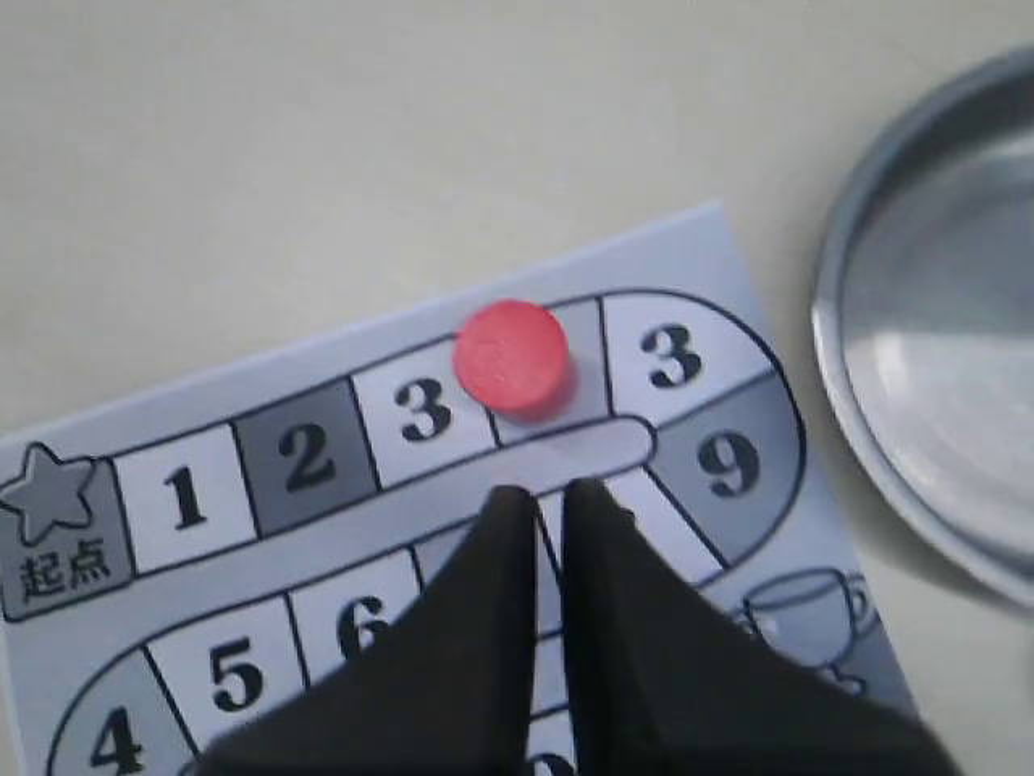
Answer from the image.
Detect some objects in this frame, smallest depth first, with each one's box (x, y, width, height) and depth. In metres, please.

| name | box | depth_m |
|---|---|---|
| red round token | [454, 299, 121, 123] | 0.230 |
| silver metal plate | [813, 50, 221, 555] | 0.272 |

